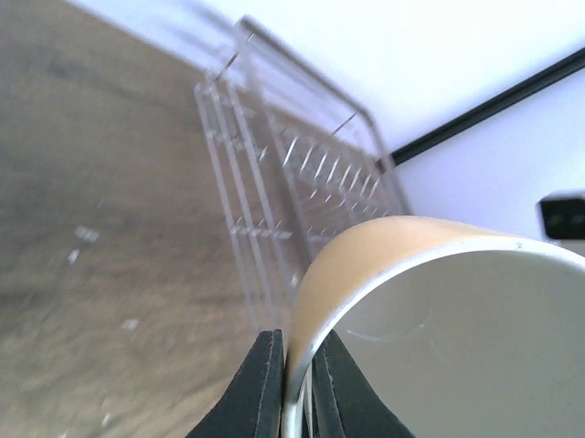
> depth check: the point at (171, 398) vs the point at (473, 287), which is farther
I'd go with the point at (171, 398).
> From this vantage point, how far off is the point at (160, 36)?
Around 39.3 cm.
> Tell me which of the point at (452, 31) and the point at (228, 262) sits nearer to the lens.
Going with the point at (228, 262).
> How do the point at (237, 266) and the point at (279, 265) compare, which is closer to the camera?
The point at (237, 266) is nearer the lens.
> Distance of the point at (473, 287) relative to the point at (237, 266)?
Estimated: 26.2 cm.
